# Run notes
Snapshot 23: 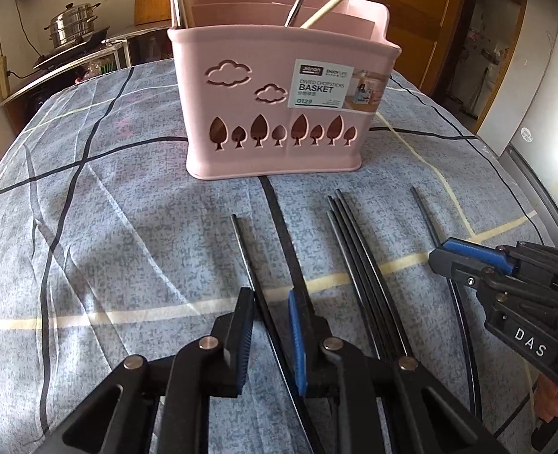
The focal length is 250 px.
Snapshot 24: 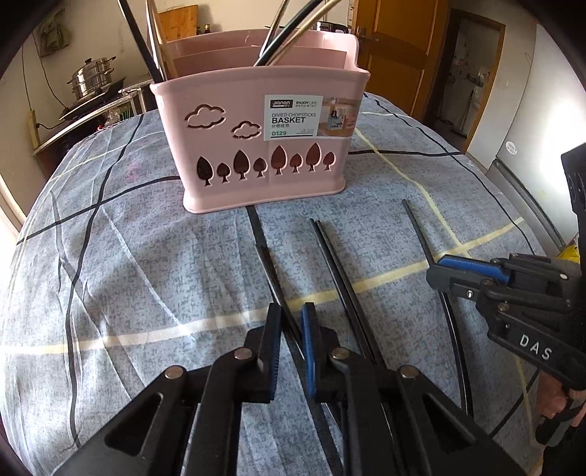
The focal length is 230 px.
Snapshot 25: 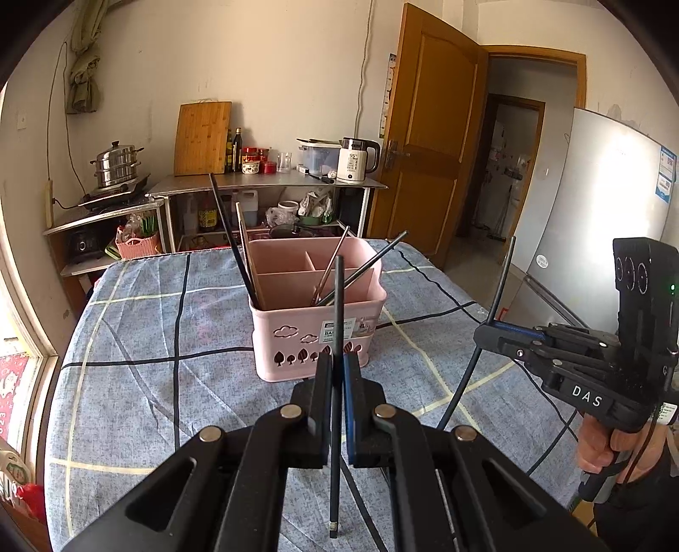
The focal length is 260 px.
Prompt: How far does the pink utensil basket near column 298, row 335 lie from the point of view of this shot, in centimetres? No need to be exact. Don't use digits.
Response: Twenty-seven centimetres

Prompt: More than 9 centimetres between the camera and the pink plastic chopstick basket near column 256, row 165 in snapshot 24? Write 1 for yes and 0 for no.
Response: 1

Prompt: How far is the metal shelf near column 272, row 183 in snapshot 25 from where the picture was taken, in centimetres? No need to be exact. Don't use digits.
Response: One hundred twelve centimetres

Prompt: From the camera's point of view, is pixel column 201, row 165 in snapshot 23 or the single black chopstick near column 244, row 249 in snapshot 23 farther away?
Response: Pixel column 201, row 165 in snapshot 23

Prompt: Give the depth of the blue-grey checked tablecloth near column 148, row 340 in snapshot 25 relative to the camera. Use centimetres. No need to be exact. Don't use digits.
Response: Thirty centimetres

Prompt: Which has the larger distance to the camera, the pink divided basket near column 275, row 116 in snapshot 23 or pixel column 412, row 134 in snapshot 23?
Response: Pixel column 412, row 134 in snapshot 23

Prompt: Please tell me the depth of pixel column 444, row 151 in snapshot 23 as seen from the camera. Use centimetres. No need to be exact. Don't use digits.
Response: Twenty-five centimetres

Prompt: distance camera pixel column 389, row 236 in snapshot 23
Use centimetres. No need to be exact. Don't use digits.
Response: Sixteen centimetres

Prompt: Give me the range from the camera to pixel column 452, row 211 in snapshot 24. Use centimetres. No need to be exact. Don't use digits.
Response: Nineteen centimetres

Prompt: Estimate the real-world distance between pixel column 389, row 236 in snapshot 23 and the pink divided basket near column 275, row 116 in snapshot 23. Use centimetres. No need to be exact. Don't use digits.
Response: Eleven centimetres

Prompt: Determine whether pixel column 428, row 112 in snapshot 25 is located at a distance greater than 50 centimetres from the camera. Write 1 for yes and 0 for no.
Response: 1

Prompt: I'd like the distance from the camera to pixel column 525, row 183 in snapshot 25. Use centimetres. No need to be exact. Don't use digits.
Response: Two hundred five centimetres

